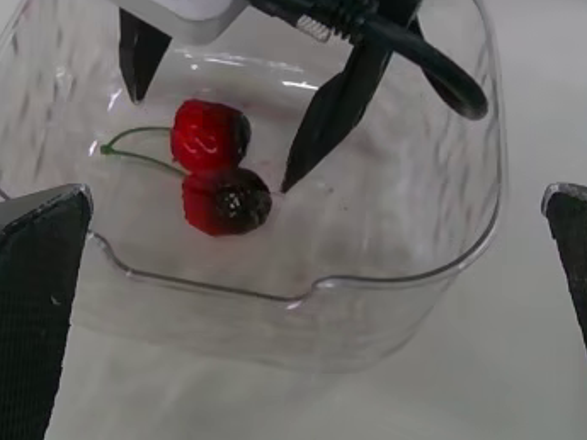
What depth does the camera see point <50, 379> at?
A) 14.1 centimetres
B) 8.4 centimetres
B) 8.4 centimetres
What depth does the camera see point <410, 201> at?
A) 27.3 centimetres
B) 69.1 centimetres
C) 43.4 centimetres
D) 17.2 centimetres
A) 27.3 centimetres
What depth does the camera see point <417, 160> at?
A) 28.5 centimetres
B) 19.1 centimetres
A) 28.5 centimetres
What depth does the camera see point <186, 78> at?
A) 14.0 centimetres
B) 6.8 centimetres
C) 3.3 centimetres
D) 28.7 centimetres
D) 28.7 centimetres
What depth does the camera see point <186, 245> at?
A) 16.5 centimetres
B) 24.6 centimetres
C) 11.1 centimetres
B) 24.6 centimetres
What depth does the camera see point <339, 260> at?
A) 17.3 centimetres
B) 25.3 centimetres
B) 25.3 centimetres
